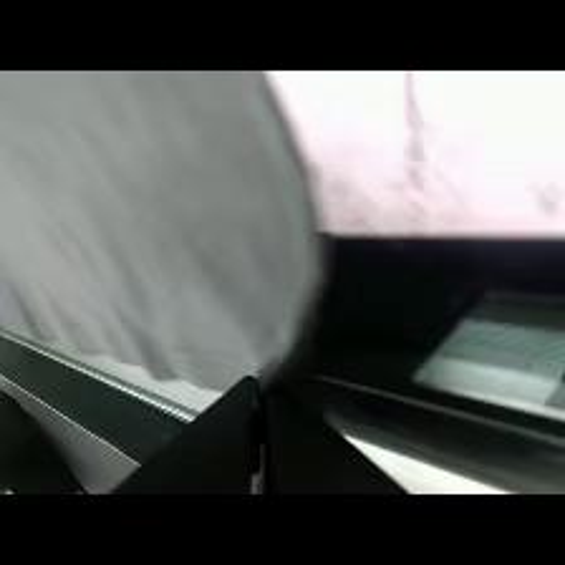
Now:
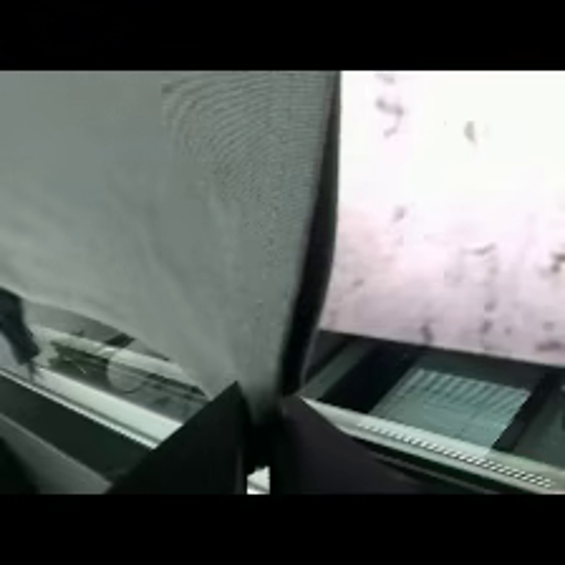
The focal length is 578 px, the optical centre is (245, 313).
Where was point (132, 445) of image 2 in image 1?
[159, 415]
